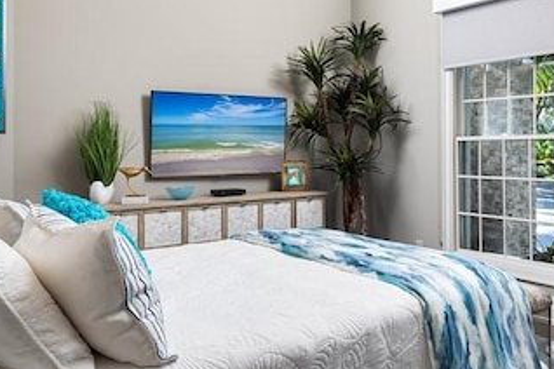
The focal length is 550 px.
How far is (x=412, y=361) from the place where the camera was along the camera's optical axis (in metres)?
1.79

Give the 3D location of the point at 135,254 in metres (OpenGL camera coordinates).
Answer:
(-0.38, -0.19, -1.59)

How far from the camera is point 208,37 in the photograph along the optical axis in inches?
179

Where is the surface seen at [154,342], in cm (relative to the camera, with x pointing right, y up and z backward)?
(-29, -38, -141)

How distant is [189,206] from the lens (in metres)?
4.10

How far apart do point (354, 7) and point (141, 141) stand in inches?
96.2

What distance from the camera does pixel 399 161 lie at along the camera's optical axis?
15.7ft

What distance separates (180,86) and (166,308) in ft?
9.33

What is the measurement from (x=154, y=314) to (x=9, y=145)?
263cm

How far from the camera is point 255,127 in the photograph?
4.75 m

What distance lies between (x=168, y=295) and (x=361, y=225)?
2.90 meters

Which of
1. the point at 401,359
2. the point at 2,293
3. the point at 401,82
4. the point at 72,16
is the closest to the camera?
the point at 2,293

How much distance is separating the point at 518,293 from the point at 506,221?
2.03m

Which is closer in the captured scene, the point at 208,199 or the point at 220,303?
the point at 220,303

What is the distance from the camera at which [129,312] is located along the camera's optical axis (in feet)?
4.58

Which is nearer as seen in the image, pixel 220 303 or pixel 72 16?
pixel 220 303

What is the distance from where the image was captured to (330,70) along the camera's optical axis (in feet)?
16.9

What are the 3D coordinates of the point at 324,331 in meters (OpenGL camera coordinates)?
(0.15, -0.43, -1.63)

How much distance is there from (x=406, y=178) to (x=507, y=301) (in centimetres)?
272

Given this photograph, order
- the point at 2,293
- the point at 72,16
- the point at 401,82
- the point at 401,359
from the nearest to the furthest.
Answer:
the point at 2,293 < the point at 401,359 < the point at 72,16 < the point at 401,82

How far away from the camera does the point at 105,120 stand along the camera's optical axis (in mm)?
3995

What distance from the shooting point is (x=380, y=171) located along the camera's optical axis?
4981 mm

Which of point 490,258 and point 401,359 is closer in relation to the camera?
point 401,359
